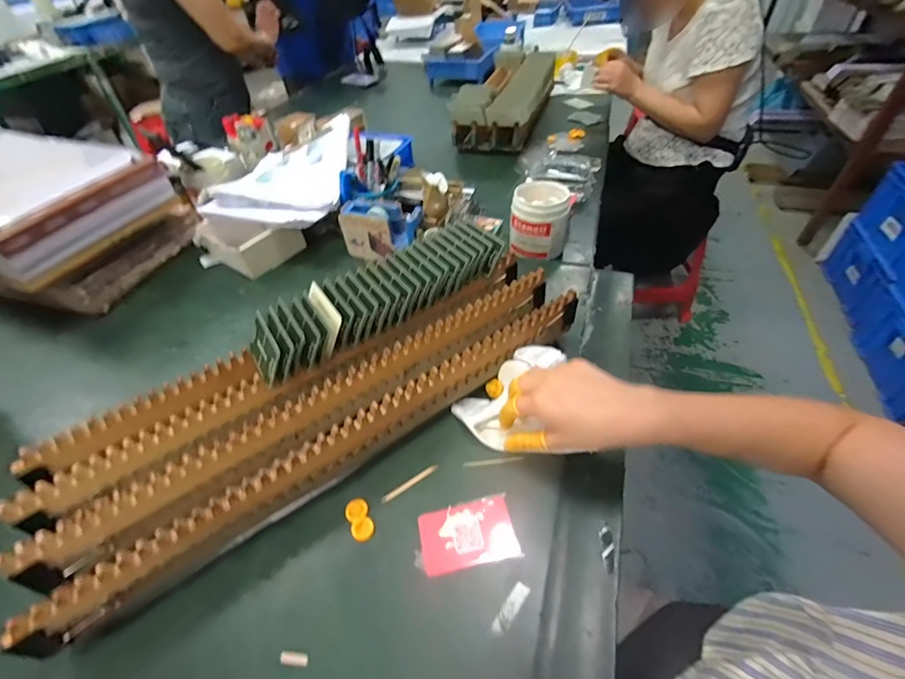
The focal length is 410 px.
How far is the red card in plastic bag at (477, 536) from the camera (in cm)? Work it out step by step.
Opposite edges: (420, 553), (515, 531)
Physical size ≈ 9.2 cm
Apparent size = √((515 − 420)² + (553 − 531)²) = 98 px
Distance = focal length × physical size ÷ apparent size = 410 × 9.2 ÷ 98 = 38.5 cm
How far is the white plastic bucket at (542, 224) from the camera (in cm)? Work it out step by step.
Opposite edges: (542, 180), (542, 260)
Physical size ≈ 13.6 cm
Apparent size = 260 − 180 = 80 px
Distance = focal length × physical size ÷ apparent size = 410 × 13.6 ÷ 80 = 69.7 cm
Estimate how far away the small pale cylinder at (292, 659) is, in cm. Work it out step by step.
Opposite edges: (279, 658), (308, 660)
Physical size ≈ 2.3 cm
Apparent size = √((308 − 279)² + (660 − 658)²) = 29 px
Distance = focal length × physical size ÷ apparent size = 410 × 2.3 ÷ 29 = 32.5 cm
